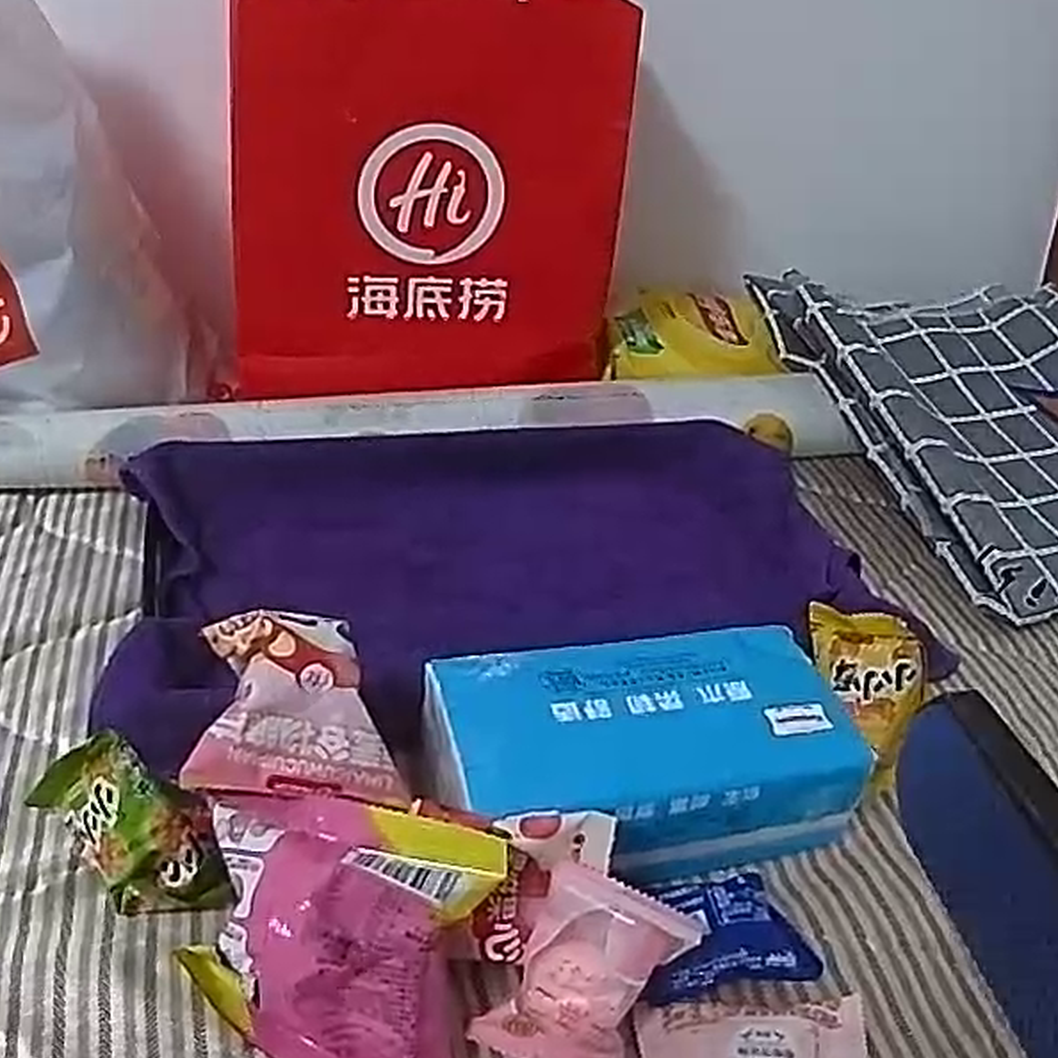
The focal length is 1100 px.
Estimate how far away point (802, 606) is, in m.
0.510
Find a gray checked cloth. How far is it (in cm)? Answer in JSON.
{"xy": [1000, 431], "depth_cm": 65.3}
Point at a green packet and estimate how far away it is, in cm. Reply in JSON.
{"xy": [130, 823], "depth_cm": 34.4}
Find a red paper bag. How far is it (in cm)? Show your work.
Pixel: (433, 175)
Endpoints: (230, 103), (632, 97)
Span in pixels = √((632 - 230)² + (103 - 97)²) = 402 px
Real span ≈ 22.7 cm
Distance from the camera = focal length · real span / span in pixels = 1100 · 22.7 / 402 = 62.1 cm
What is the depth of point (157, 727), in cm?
40.4
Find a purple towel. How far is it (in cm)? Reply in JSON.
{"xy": [465, 529], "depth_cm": 58.2}
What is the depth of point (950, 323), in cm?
74.2
